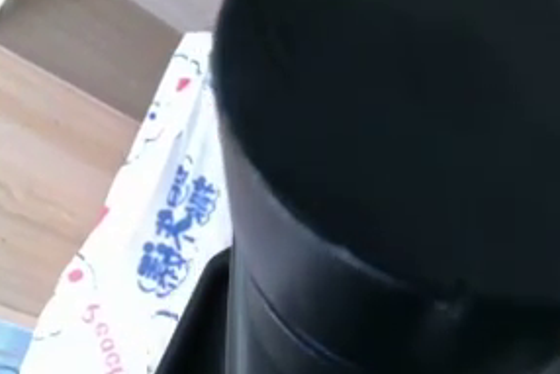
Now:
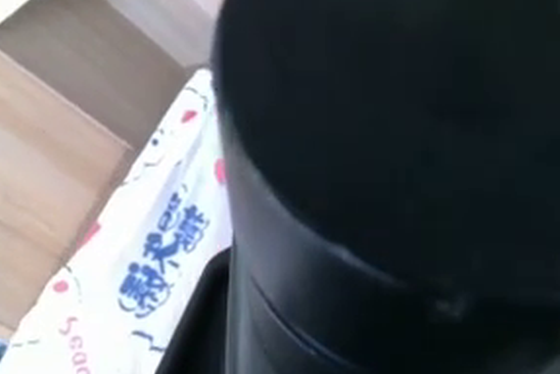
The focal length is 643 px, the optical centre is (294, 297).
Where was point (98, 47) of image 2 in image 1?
[98, 29]
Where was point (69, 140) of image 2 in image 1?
[83, 127]
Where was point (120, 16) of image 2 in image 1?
out of view
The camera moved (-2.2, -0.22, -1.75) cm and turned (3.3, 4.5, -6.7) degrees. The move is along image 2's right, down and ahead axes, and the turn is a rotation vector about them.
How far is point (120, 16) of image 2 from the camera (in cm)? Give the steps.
Match in image 1: out of view, so can't triangulate
Depth by eye ≈ 87.2 cm
